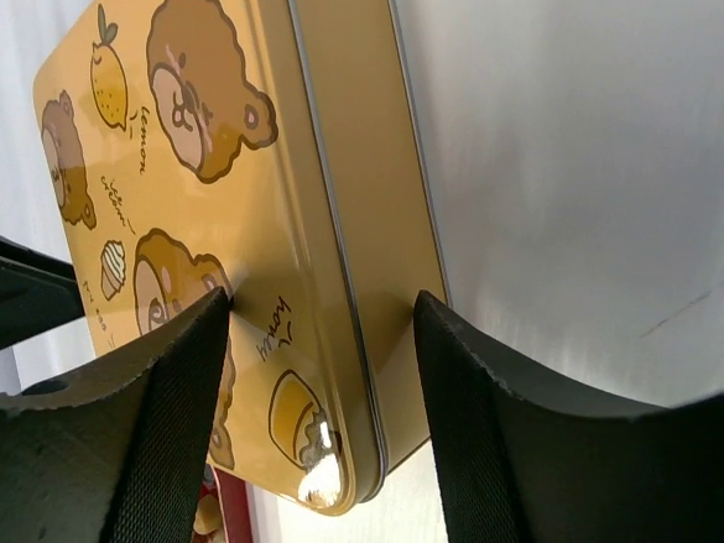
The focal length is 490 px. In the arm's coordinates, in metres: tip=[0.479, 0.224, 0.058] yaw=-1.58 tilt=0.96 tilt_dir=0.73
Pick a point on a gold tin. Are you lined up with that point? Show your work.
Gold tin: at (227, 128)
Where the gripper would land if lowered vertically: (320, 304)
Error right in the image ≈ -0.015 m
Error up in the image ≈ 0.052 m
Image right, in the arm's axes = (cos(yaw), sin(yaw)) = (cos(-1.58), sin(-1.58)) = (-0.009, -1.000)
Image up, in the arm's axes = (-sin(yaw), cos(yaw)) = (1.000, -0.009)
Move = error right × image right + error up × image up = -0.015 × (-0.009, -1.000) + 0.052 × (1.000, -0.009) = (0.052, 0.015) m
Goal = tip + move = (0.479, 0.224) + (0.052, 0.015) = (0.531, 0.239) m
Length of the move = √(0.052² + 0.015²) = 0.054 m
Lined up (within 0.02 m)? 0.054 ≥ 0.02, so no
